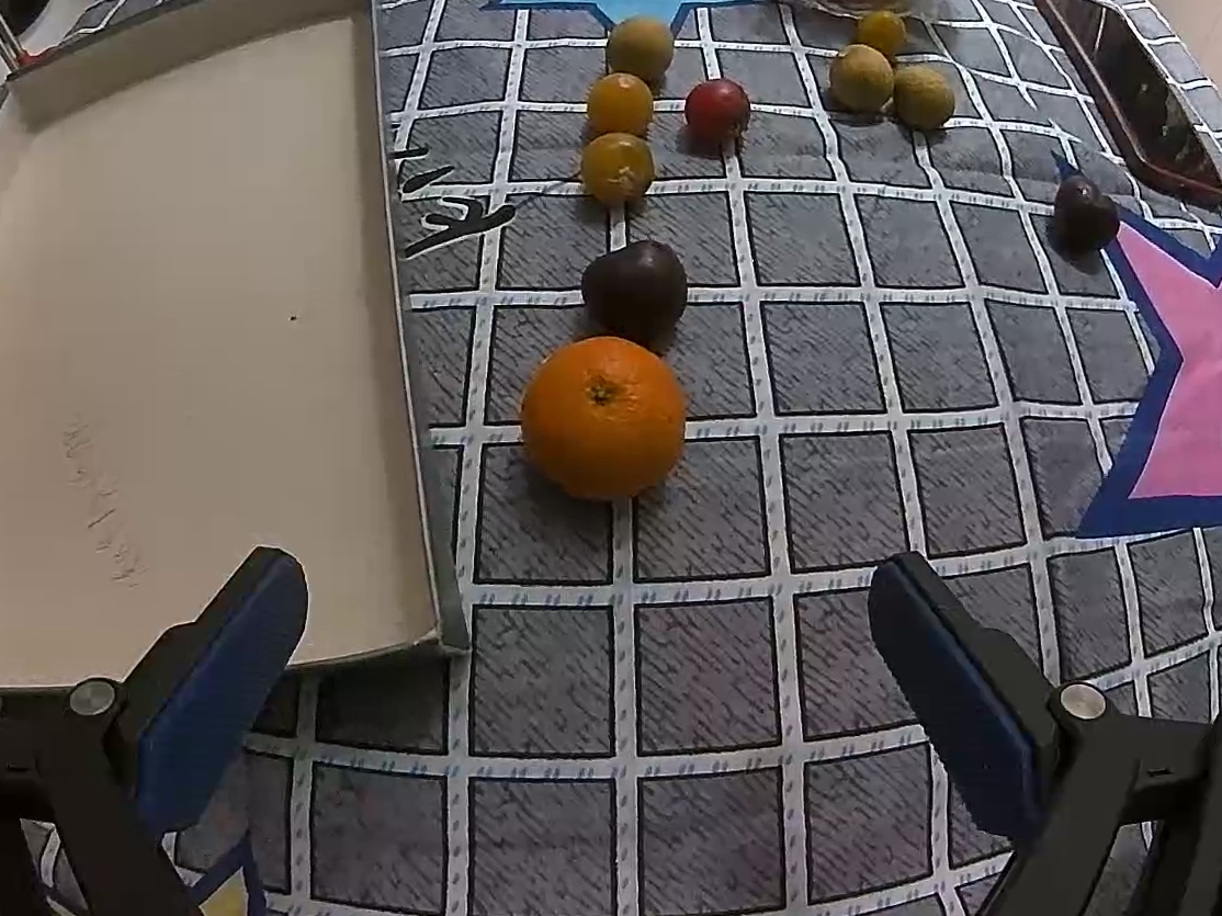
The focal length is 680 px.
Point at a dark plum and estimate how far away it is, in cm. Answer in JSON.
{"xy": [633, 291], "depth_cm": 17.7}
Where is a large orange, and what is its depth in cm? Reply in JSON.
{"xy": [603, 416], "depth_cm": 14.6}
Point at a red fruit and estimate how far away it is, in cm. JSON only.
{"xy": [716, 110], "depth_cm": 21.3}
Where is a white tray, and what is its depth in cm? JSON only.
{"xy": [137, 312], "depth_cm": 19.4}
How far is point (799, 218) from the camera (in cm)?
21.0
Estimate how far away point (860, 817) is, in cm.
12.4
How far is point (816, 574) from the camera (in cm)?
15.6
